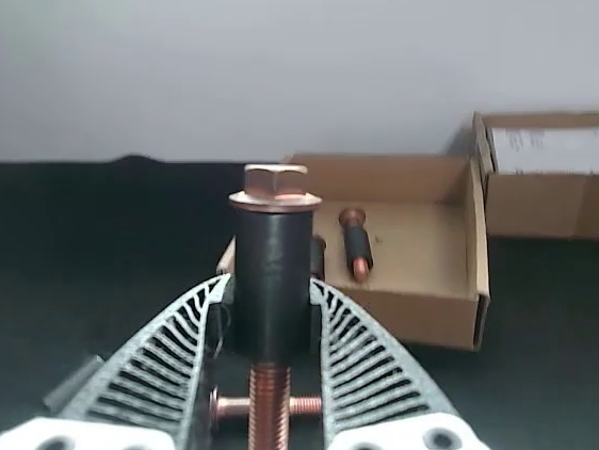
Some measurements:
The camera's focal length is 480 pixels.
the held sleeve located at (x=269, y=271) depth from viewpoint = 4.6 inches.
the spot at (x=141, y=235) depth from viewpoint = 17.6 inches.
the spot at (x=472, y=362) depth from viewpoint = 10.8 inches.
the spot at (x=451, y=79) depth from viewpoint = 17.1 inches.
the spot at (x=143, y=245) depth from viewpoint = 16.9 inches.
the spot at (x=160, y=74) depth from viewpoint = 19.4 inches.
